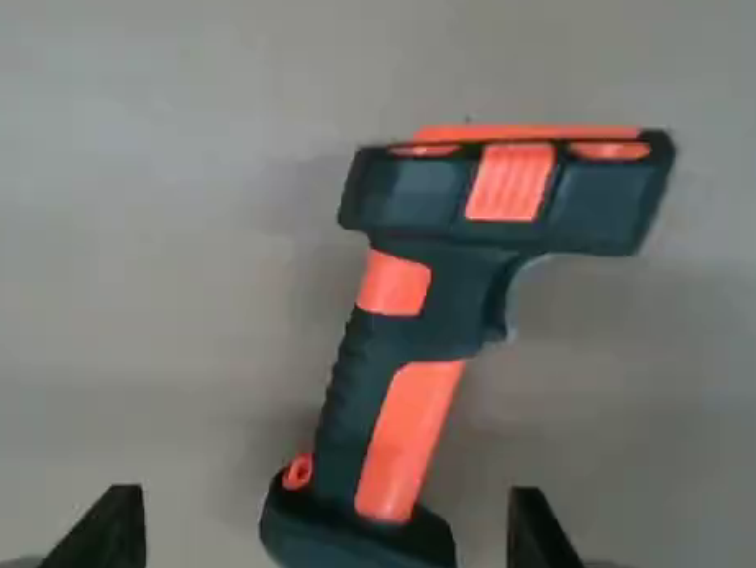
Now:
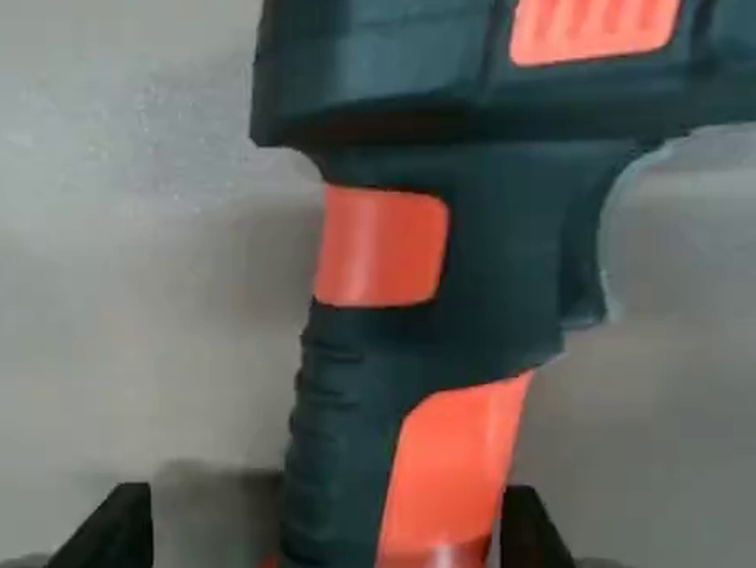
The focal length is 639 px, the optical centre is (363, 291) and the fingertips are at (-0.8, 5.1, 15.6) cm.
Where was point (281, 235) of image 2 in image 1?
[344, 268]
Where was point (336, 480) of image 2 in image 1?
[353, 402]
